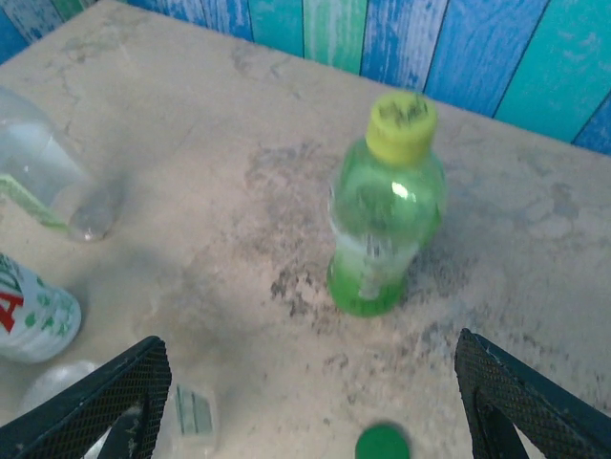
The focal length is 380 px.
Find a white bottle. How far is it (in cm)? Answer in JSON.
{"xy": [43, 179], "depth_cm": 32.0}
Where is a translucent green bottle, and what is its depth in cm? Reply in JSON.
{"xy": [387, 201], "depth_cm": 19.3}
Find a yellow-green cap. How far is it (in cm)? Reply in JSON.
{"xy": [404, 117], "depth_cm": 16.4}
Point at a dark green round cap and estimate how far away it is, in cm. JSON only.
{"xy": [380, 442], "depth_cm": 27.8}
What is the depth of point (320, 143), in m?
0.455
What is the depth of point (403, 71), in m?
0.497
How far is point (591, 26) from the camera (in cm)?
35.8
